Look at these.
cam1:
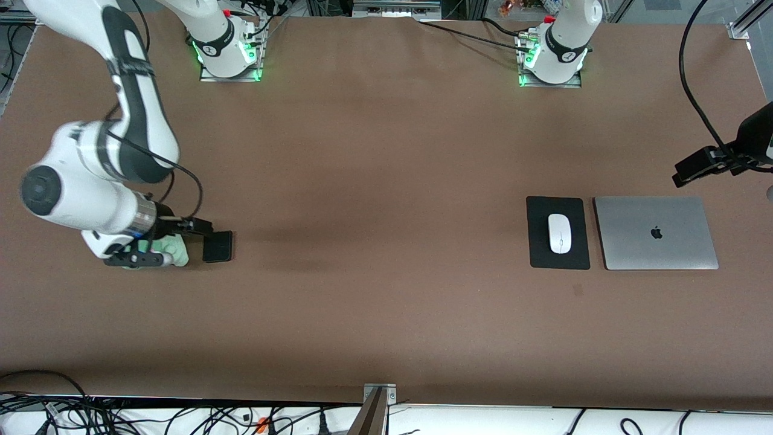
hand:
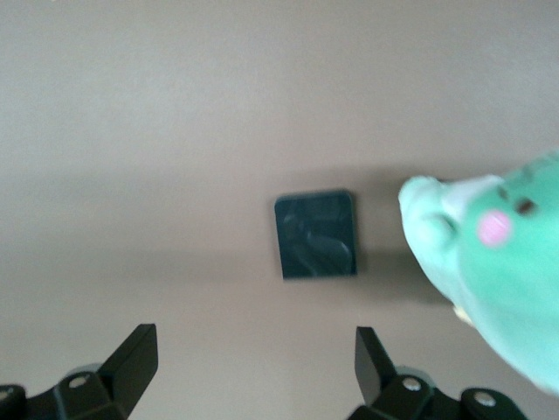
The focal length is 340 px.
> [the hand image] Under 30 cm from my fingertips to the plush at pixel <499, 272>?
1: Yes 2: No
1
